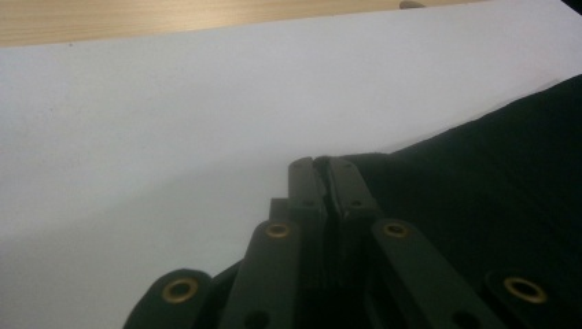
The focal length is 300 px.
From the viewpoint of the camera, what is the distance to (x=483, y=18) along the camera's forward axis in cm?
34.2

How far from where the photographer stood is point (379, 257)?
0.219 feet

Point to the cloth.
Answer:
[494, 178]

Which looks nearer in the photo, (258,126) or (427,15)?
(258,126)

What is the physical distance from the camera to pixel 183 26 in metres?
0.25

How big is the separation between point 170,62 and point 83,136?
0.240 ft

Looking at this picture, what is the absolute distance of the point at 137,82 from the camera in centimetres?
18.0

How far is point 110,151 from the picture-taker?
0.15 m

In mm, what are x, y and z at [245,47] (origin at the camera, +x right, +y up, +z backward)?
(-35, 87, -220)

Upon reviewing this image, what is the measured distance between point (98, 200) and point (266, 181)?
0.08 metres

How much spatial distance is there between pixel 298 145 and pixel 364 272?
0.11 metres

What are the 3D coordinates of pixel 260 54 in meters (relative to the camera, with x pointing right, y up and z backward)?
(-0.023, 0.081, -0.219)

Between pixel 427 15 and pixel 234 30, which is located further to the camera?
pixel 427 15

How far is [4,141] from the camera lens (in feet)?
0.47

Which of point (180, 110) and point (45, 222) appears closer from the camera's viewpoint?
point (45, 222)

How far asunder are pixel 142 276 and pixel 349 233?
9.7 cm

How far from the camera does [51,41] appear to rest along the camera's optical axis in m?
0.21

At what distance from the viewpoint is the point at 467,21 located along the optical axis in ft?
1.07
